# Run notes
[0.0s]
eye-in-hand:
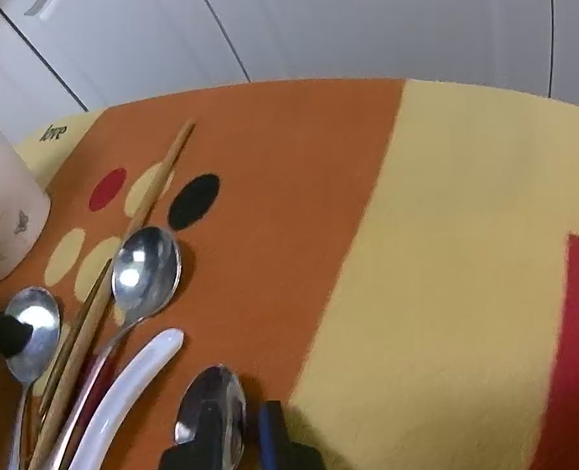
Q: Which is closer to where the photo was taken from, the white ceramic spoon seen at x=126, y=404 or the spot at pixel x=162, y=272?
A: the white ceramic spoon seen at x=126, y=404
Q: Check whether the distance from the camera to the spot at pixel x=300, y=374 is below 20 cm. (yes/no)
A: yes
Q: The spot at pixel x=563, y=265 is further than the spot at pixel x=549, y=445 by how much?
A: ~3.4 cm
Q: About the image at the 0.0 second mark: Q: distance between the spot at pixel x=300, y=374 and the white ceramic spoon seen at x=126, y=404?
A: ~6.5 cm
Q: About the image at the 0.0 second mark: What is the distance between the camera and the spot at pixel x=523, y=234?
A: ~13.5 cm
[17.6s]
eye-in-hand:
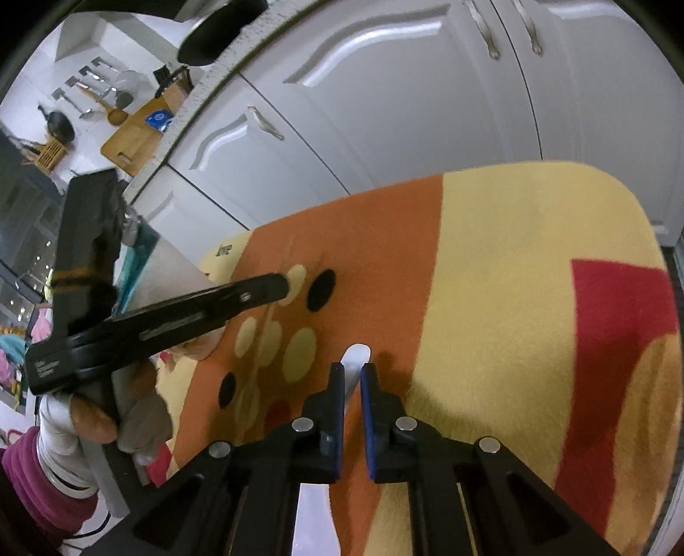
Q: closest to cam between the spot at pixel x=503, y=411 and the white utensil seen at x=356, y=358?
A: the spot at pixel x=503, y=411
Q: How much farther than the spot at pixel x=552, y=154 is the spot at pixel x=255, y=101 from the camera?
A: ~10.9 cm
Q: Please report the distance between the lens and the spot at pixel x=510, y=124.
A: ~33.5 cm
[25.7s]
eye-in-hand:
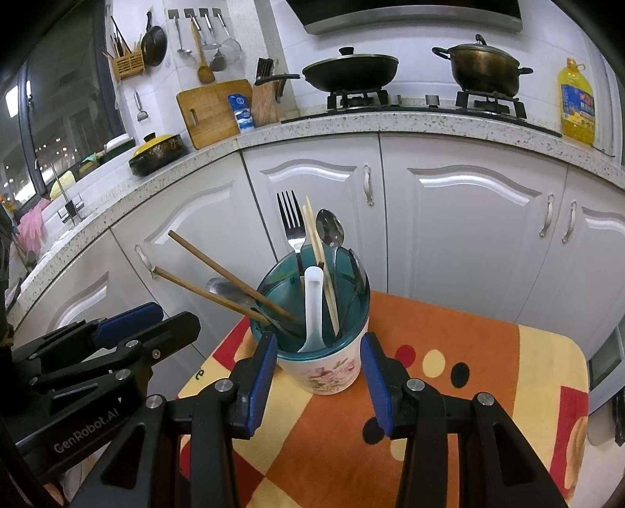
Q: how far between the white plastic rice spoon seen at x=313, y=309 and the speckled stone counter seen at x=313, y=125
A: ~49.0 cm
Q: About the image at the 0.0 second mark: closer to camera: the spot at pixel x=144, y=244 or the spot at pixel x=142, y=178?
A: the spot at pixel x=144, y=244
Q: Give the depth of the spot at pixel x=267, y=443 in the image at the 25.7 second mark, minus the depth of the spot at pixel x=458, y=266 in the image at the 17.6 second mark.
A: 6.7 cm
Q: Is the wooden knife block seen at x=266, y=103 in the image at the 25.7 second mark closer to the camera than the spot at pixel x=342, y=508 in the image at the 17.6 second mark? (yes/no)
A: no
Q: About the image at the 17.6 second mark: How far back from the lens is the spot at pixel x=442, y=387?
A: ~11.7 cm
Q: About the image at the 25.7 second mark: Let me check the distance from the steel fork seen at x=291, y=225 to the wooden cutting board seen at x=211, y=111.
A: ~91.5 cm
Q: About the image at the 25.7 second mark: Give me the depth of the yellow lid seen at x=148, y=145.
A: ~71.8 cm
